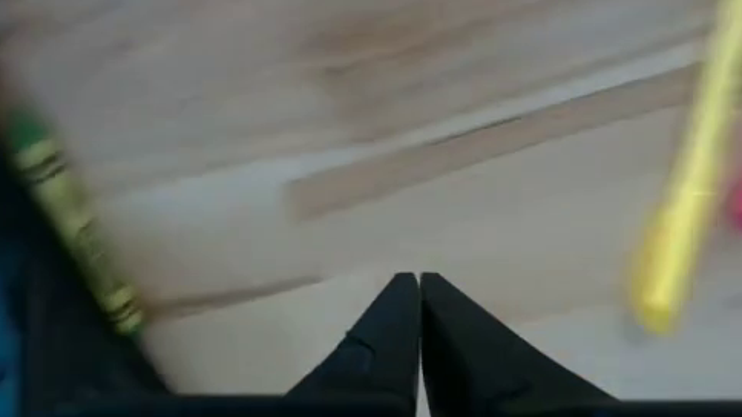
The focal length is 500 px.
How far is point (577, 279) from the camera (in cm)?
19.3
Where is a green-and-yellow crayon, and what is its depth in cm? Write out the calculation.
Location: (71, 221)
Edge pixels: (11, 111), (142, 327)
Span in pixels = √((142 − 11)² + (327 − 111)²) = 253 px
Physical span ≈ 9.1 cm
Depth = focal length × physical span / span in pixels = 500 × 9.1 / 253 = 18.0 cm
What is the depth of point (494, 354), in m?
0.068
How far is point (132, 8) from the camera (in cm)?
14.2
